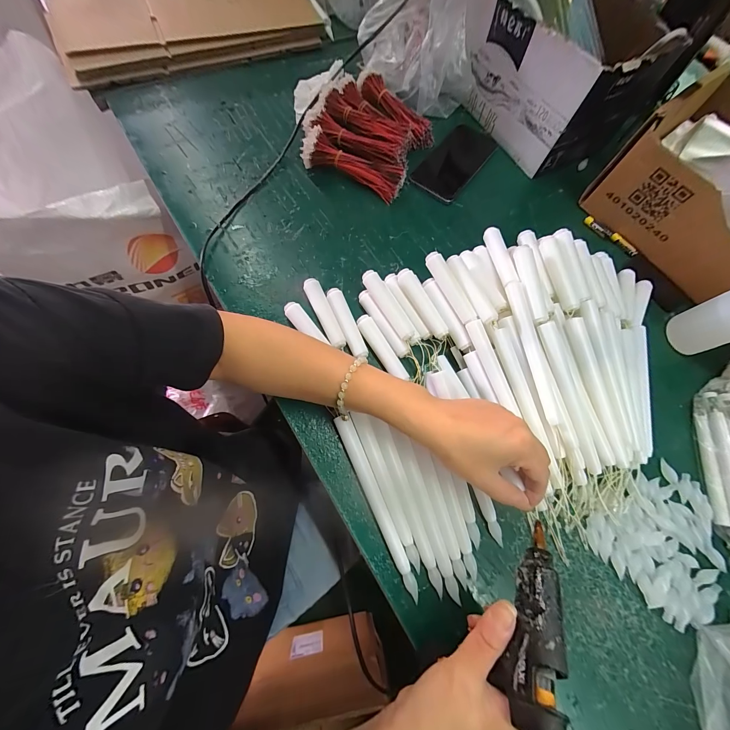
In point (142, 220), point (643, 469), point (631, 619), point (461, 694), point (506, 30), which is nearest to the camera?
point (461, 694)

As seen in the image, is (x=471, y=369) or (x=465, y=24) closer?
(x=471, y=369)

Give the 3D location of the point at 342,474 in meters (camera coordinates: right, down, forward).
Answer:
(-0.022, 0.109, 0.306)

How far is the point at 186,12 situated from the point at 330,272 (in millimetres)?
651

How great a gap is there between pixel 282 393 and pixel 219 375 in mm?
62

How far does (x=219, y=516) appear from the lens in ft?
1.205

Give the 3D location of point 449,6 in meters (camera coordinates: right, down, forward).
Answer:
(0.106, -0.451, 0.386)

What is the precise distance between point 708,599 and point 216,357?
0.506m

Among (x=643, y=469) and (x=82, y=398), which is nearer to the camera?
(x=82, y=398)

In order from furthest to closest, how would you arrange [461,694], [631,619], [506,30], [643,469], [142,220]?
[142,220] > [506,30] > [643,469] > [631,619] > [461,694]

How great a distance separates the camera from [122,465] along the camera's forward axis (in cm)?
20.9

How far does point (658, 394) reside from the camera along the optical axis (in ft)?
1.184

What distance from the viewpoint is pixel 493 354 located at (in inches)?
12.77

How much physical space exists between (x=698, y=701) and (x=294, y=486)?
1.569ft

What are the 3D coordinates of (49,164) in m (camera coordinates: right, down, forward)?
(-0.574, -0.364, 0.557)

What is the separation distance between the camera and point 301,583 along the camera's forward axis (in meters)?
0.444

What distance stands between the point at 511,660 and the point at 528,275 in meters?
0.327

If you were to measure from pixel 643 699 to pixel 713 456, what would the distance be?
0.239 m

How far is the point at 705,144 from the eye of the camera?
0.393m

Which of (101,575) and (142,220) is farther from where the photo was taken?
(142,220)

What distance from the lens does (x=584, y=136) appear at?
42.9cm

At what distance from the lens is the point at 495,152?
47.6cm

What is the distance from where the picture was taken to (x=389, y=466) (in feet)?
0.992
